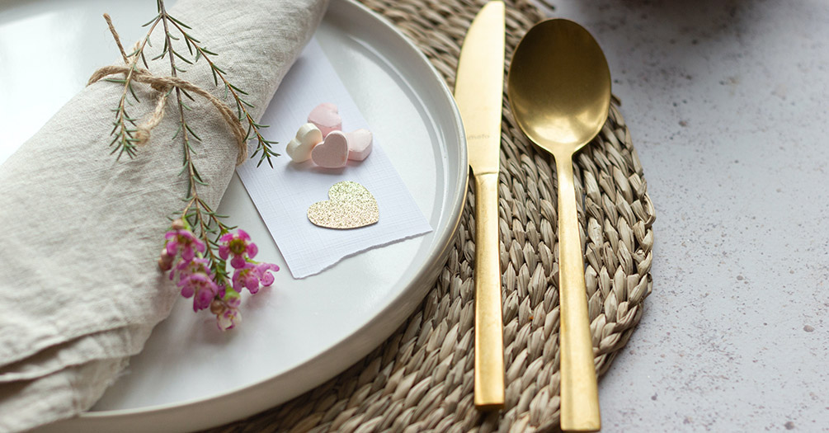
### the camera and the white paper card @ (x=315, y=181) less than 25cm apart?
Nope

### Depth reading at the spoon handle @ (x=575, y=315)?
Its depth is about 43.2cm.

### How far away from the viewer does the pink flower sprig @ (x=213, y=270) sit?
Approximately 40.8cm.

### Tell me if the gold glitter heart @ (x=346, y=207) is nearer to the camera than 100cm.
Yep

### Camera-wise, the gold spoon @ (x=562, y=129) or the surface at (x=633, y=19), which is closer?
The gold spoon @ (x=562, y=129).

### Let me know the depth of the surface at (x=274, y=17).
Approximately 48.7cm.

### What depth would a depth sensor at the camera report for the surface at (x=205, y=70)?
45.7cm or so.

